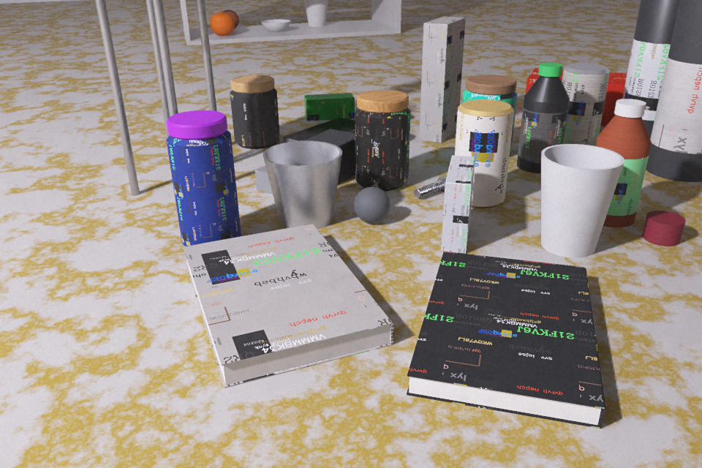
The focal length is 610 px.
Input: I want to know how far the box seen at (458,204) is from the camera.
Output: about 627 mm
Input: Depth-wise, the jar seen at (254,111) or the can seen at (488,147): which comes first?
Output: the can
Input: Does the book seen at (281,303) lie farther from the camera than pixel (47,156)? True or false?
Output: false
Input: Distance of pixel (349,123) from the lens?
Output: about 1069 mm
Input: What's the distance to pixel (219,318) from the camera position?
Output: about 507 mm
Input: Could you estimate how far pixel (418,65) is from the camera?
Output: about 1572 mm
